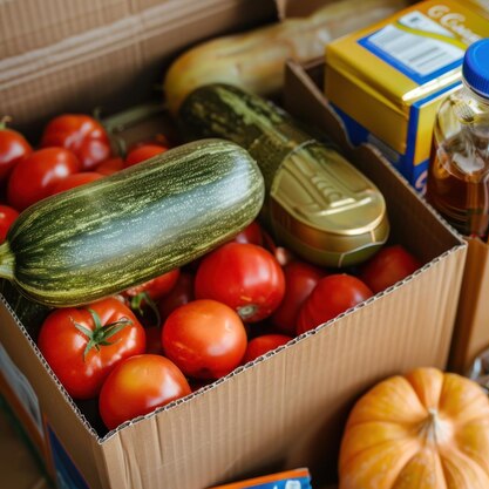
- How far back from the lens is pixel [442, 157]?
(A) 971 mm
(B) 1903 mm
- A
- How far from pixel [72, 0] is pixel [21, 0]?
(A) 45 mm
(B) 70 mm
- A
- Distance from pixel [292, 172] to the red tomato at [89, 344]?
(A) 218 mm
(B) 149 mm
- A
